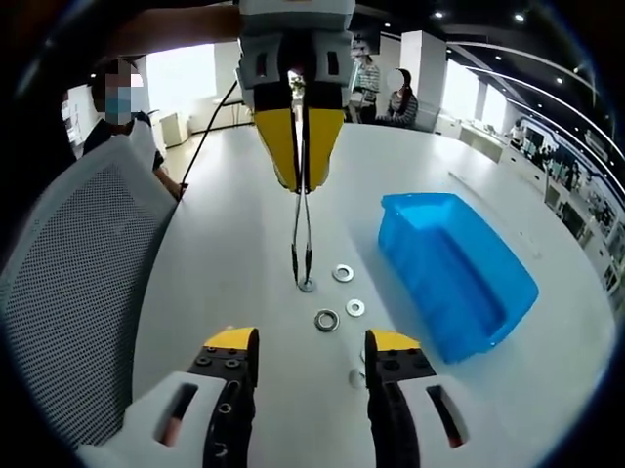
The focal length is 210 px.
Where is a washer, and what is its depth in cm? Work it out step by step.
Location: (324, 312)
Edge pixels: (314, 320), (339, 320)
Apparent size = 339 - 314 = 25 px
True size ≈ 1.9 cm
Depth = focal length * true size / apparent size = 210 * 1.9 / 25 = 16.0 cm
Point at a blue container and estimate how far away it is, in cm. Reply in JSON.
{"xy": [472, 290], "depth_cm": 16.8}
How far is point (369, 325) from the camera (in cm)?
15.0
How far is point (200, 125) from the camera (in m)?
3.444
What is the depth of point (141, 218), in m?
0.202
